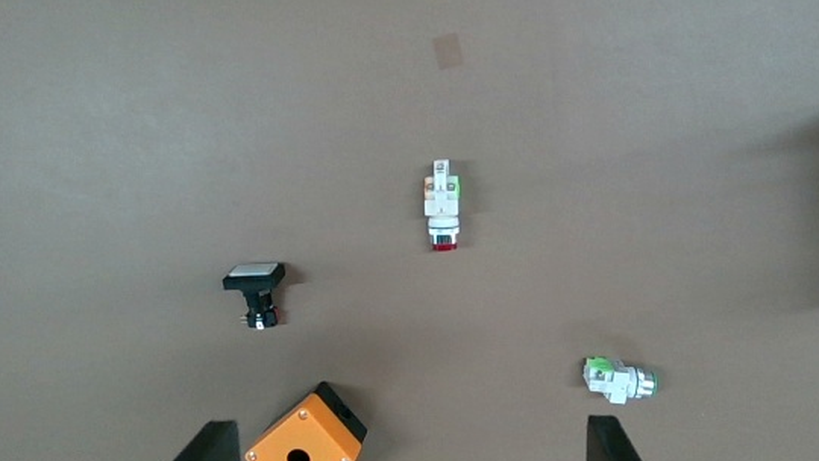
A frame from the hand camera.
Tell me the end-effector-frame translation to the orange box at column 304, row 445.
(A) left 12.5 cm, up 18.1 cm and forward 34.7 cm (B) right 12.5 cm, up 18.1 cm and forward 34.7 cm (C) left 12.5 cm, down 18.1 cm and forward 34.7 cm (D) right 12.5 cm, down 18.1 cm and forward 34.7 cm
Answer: C
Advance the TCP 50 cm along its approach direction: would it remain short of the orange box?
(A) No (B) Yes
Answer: A
